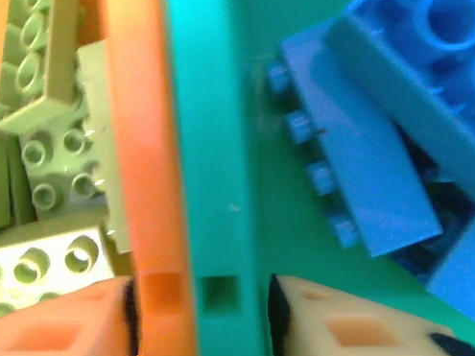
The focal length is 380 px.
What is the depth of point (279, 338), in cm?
8.3
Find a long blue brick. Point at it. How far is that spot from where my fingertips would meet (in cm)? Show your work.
Where the fingertips would meet: at (205, 294), depth ≈ 9.3 cm
Long blue brick: at (368, 166), depth ≈ 9.9 cm
Ahead = object depth - fingertip depth = 9.9 - 9.3 = 0.6 cm
Right of the fingertips ≈ 4.3 cm
Down from the fingertips ≈ -3.1 cm
Total distance = sqrt(ahead^2 + right^2 + down^2) = sqrt(0.6^2 + 4.3^2 + (-3.1)^2) = 5.3 cm
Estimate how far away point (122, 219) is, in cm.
11.0
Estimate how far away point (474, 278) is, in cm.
9.6
